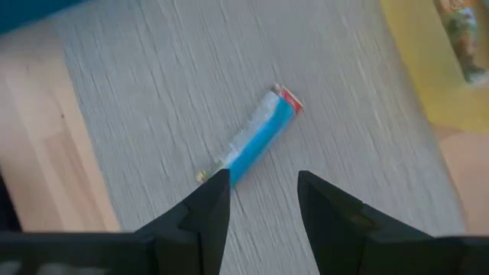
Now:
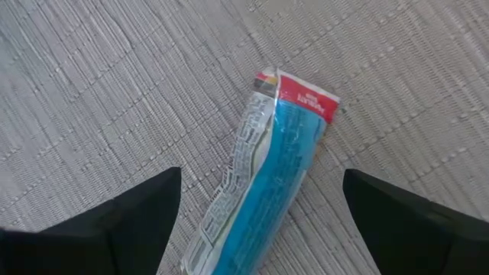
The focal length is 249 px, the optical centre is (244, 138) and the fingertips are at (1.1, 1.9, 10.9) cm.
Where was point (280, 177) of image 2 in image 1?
[272, 127]
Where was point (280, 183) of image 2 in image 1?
[272, 129]
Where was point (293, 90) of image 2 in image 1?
[286, 96]
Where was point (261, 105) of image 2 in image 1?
[273, 97]
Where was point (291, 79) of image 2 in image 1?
[287, 91]
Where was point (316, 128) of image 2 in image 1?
[291, 114]
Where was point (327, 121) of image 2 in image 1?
[296, 112]
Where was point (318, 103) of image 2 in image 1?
[294, 104]
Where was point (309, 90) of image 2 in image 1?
[292, 98]
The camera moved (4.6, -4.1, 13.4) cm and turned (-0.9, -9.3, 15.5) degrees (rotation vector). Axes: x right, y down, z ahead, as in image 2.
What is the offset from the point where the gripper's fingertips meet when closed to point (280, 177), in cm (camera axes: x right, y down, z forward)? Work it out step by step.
In image 1: (272, 127)
Lens distortion: small
Corrected for the turn = (272, 127) rotated by (0.9, 9.3, -15.5) degrees = (309, 110)
Shift in y = 110 - 177 = -67 px
Pixels from centre = 110 - 138 = -28 px
Depth = (focal length * move down - pixels from centre * move ahead) / shift = (249 * (-4.1) - (-28) * 13.4) / (-67) = (-1020.9 - (-375.2)) / (-67) = -645.7 / (-67) = 9.6 cm
Right of the camera = (x - centre x) * depth / focal length = (280 - 244) * 9.6 / 249 = 1.4 cm
Down from the camera = (y - centre y) * depth / focal length = (177 - 138) * 9.6 / 249 = 1.5 cm
From the fingertips = (right, down, depth) - fingertips = (1.4, 1.5, 9.6) - (1.1, 1.9, 10.9) = (0.3, -0.4, -1.3) cm
Between the fingers? yes
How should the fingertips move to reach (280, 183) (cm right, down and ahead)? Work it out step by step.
In image 1: (272, 129)
Lens distortion: small
Corrected for the turn = (272, 129) rotated by (0.9, 9.3, -15.5) degrees = (309, 112)
Shift in y = 112 - 183 = -71 px
Pixels from centre = 112 - 138 = -26 px
Depth = (focal length * move down - pixels from centre * move ahead) / shift = (249 * (-4.1) - (-26) * 13.4) / (-71) = (-1020.9 - (-348.4)) / (-71) = -672.5 / (-71) = 9.5 cm
Right of the camera = (x - centre x) * depth / focal length = (280 - 244) * 9.5 / 249 = 1.4 cm
Down from the camera = (y - centre y) * depth / focal length = (183 - 138) * 9.5 / 249 = 1.7 cm
From the fingertips = (right, down, depth) - fingertips = (1.4, 1.7, 9.5) - (1.1, 1.9, 10.9) = (0.3, -0.2, -1.4) cm
Between the fingers? yes
